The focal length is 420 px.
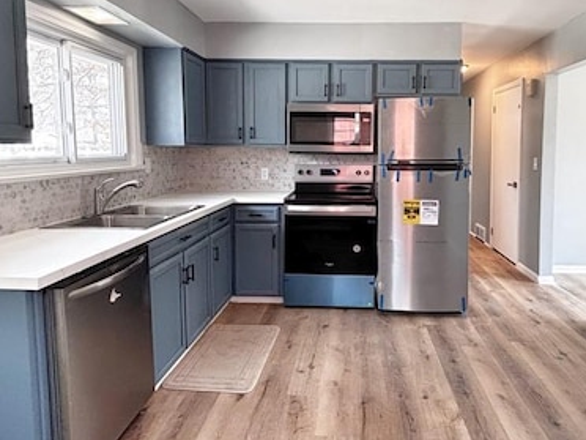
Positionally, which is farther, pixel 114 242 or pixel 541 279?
pixel 541 279

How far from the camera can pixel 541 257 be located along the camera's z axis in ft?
12.9

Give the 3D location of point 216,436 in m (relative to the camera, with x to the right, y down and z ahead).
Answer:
(-0.33, 0.98, 2.12)

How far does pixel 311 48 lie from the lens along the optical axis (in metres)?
3.68

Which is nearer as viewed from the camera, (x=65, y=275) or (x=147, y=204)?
(x=65, y=275)

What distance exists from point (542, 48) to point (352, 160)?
7.10ft

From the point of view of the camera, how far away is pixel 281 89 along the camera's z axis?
3.77 metres

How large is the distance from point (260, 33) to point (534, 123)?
111 inches

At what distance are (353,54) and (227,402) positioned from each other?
289 centimetres

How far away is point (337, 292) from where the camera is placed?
3.51 meters

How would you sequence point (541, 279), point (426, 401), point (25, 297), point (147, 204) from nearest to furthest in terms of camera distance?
point (25, 297) → point (426, 401) → point (147, 204) → point (541, 279)

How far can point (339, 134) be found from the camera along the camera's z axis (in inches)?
142

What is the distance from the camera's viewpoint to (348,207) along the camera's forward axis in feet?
11.0

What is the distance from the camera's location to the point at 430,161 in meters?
3.15

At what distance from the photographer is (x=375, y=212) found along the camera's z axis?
10.9 feet

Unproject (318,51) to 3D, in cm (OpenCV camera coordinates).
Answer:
(25, -154, 368)

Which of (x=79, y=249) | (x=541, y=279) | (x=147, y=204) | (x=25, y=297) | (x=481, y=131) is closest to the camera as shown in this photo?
(x=25, y=297)

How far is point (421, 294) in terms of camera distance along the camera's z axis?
3.35 meters

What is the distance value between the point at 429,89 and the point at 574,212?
2215 mm

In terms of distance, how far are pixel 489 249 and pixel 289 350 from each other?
3.63 m

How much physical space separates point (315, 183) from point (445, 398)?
2094mm

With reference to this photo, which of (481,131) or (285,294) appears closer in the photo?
(285,294)

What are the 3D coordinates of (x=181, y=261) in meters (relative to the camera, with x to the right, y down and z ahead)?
(-0.65, 0.23, 2.70)
